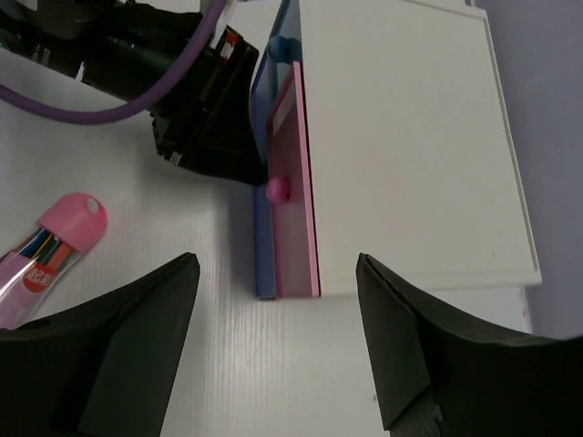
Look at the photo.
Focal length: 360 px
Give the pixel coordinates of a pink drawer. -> 296,228
